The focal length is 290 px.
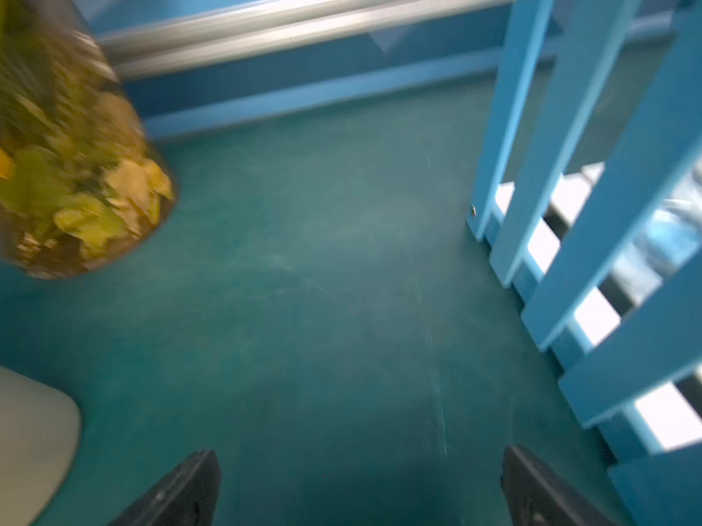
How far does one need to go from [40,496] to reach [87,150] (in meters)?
0.19

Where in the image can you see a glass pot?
(59, 173)

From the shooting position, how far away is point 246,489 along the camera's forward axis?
0.12 meters

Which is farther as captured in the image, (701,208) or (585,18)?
(701,208)

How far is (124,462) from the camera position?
0.14 m

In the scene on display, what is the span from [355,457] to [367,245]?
4.68 inches

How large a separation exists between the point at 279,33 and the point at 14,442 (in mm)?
337

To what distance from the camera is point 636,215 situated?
8.1 centimetres

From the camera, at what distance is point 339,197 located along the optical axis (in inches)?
9.28

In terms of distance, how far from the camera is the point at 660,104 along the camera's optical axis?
0.234 feet

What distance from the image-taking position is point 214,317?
0.600 feet

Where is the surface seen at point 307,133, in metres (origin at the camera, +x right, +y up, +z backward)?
(-0.043, 0.119, -0.300)

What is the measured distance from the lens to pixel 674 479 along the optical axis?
0.08m

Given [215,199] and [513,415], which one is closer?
[513,415]

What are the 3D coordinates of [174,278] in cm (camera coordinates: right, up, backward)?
(-12.0, -1.0, -20.7)

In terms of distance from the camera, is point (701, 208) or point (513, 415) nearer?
point (513, 415)

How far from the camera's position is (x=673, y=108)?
2.71 inches

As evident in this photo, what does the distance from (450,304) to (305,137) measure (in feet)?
0.70
